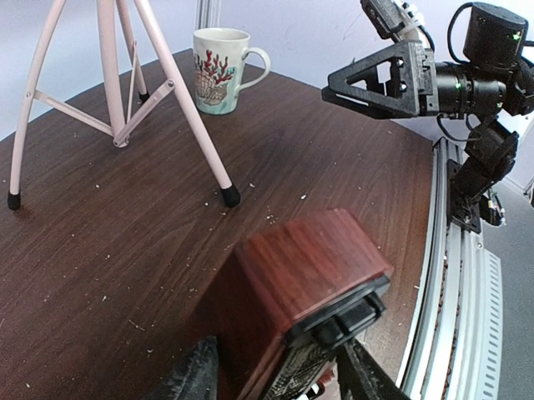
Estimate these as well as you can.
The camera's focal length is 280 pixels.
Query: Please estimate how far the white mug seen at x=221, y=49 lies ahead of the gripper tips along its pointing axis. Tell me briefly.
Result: Roughly 37.4 centimetres ahead of the tips.
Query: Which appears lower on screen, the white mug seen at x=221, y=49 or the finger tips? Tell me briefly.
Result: In the camera image, the finger tips appear lower than the white mug seen at x=221, y=49.
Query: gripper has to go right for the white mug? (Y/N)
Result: N
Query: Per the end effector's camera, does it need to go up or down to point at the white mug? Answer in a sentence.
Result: Go up to aim at the white mug.
